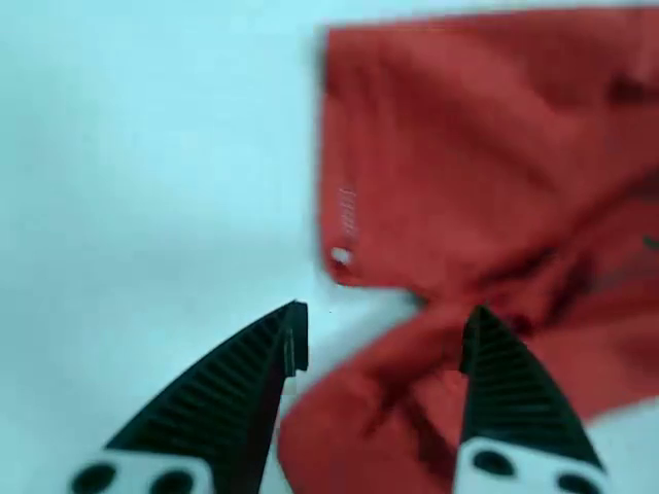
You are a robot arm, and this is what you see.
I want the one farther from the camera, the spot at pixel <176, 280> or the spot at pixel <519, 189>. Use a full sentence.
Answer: Checking the spot at pixel <176, 280> against the spot at pixel <519, 189>, the farther from the camera turns out to be the spot at pixel <176, 280>.
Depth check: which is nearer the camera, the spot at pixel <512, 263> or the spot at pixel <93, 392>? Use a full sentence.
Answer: Out of the spot at pixel <512, 263> and the spot at pixel <93, 392>, closest to the camera is the spot at pixel <512, 263>.
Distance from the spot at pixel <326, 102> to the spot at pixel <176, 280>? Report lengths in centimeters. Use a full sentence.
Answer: The straight-line distance between the spot at pixel <176, 280> and the spot at pixel <326, 102> is 10.4 centimeters.
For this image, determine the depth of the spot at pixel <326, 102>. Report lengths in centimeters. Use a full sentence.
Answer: The camera depth at the spot at pixel <326, 102> is 19.0 centimeters.
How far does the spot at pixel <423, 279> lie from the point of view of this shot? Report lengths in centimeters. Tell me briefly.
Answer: The depth of the spot at pixel <423, 279> is 19.6 centimeters.
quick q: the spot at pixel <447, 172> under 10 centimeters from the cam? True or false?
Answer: false
